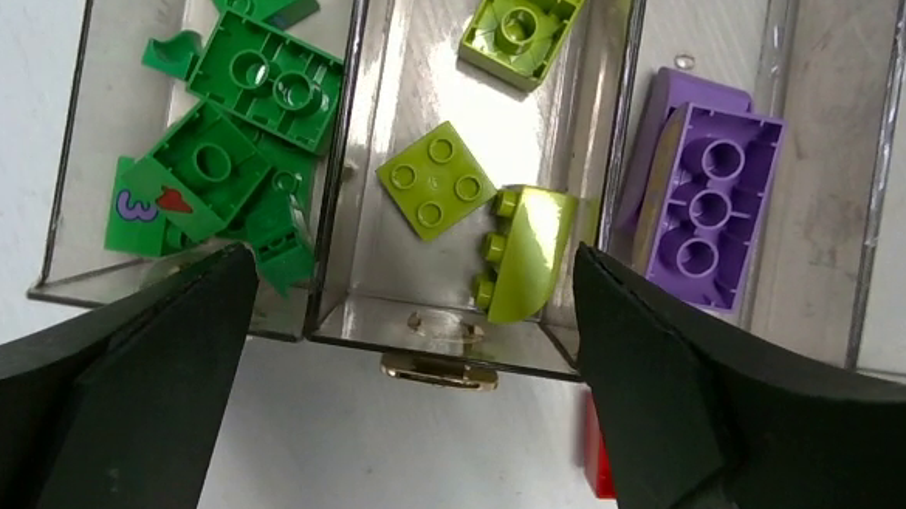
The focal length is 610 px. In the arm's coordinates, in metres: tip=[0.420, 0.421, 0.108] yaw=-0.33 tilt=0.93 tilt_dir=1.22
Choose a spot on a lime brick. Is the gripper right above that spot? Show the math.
Lime brick: at (435, 183)
Spot straight below the gripper: (416, 244)
Gap right in the picture ≈ 0.007 m
Gap up in the picture ≈ 0.023 m
Picture right, in the arm's axes = (cos(yaw), sin(yaw)) = (cos(-0.33), sin(-0.33)) = (0.946, -0.324)
Picture up, in the arm's axes = (-sin(yaw), cos(yaw)) = (0.324, 0.946)
Move = gap right × picture right + gap up × picture up = 0.007 × (0.946, -0.324) + 0.023 × (0.324, 0.946) = (0.014, 0.019) m
New position = tip + move = (0.420, 0.421) + (0.014, 0.019) = (0.434, 0.440) m
Distance to move = √(0.014² + 0.019²) = 0.024 m
Lined up (within 0.02 m)? 0.024 ≥ 0.02, so no
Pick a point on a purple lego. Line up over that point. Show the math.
Purple lego: at (714, 155)
Spot straight below the gripper: (416, 244)
Gap right in the picture ≈ 0.096 m
Gap up in the picture ≈ 0.032 m
Picture right, in the arm's axes = (cos(yaw), sin(yaw)) = (cos(-0.33), sin(-0.33)) = (0.946, -0.324)
Picture up, in the arm's axes = (-sin(yaw), cos(yaw)) = (0.324, 0.946)
Move = gap right × picture right + gap up × picture up = 0.096 × (0.946, -0.324) + 0.032 × (0.324, 0.946) = (0.101, -0.001) m
New position = tip + move = (0.420, 0.421) + (0.101, -0.001) = (0.521, 0.420) m
Distance to move = √(0.101² + (-0.001)²) = 0.101 m
Lined up already (within 0.02 m)? 0.101 ≥ 0.02, so no
